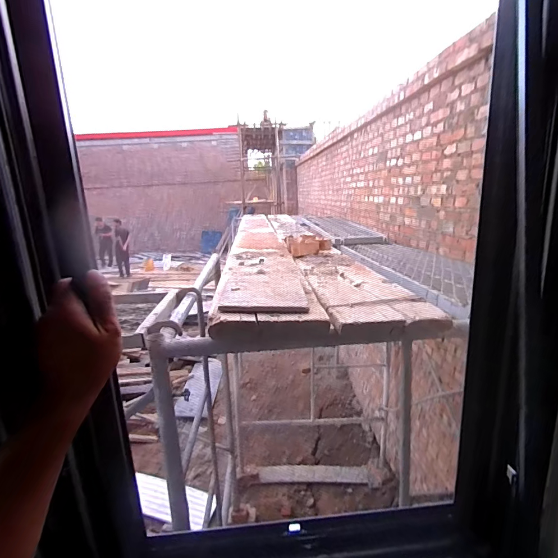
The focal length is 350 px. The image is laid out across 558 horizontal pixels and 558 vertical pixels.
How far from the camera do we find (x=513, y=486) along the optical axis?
1.776 feet

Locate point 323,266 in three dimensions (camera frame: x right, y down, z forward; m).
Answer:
(0.174, -0.047, 1.370)

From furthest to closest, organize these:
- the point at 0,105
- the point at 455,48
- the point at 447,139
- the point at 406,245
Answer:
the point at 406,245 > the point at 447,139 > the point at 455,48 > the point at 0,105

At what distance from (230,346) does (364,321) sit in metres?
0.304

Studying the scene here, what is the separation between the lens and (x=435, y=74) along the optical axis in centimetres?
181.8

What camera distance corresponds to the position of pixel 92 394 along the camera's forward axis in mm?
371

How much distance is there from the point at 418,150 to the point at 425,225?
472 millimetres

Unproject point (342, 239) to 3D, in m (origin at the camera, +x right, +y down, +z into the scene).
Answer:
(0.440, -0.272, 2.449)

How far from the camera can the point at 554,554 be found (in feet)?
1.775

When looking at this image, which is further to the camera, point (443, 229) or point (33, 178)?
point (443, 229)

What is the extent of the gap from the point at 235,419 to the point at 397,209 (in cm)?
191.5

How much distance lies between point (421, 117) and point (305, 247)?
1.155 metres

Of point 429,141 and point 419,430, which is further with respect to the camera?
point 419,430

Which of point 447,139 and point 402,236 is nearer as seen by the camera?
point 447,139

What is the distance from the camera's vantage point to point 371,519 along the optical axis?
638mm

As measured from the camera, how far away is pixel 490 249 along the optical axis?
51.8 cm

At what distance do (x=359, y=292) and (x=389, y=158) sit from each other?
1.898 metres

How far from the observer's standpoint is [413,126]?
2.165 m

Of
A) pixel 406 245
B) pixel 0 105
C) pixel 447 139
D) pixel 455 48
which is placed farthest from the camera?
pixel 406 245

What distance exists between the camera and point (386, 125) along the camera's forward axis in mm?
2562

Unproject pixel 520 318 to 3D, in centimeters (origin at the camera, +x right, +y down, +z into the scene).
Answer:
(32.8, 5.4, 47.8)

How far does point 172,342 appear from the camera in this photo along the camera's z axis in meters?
0.815

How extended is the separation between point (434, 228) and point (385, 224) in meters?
0.694
